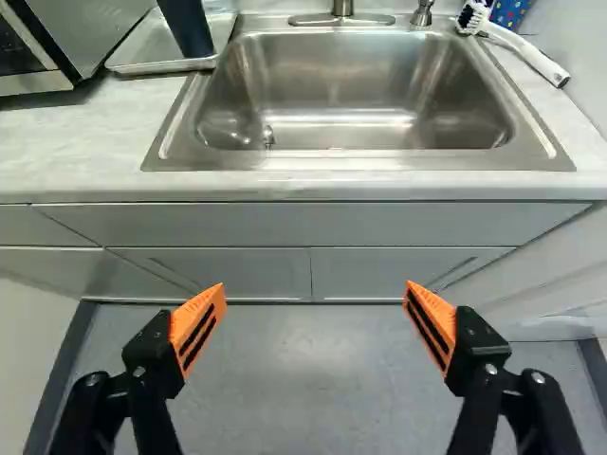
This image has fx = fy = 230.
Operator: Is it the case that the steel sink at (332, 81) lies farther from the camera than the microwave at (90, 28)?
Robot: Yes
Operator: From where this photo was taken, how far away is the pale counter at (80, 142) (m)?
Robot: 0.366 metres or so.
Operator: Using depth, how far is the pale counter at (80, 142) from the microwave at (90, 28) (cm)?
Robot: Roughly 24.3 centimetres in a straight line.
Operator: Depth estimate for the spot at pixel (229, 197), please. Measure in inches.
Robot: Somewhere near 13.3 inches.
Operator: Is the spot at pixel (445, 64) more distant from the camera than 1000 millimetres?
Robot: No
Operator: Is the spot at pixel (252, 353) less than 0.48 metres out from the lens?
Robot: No
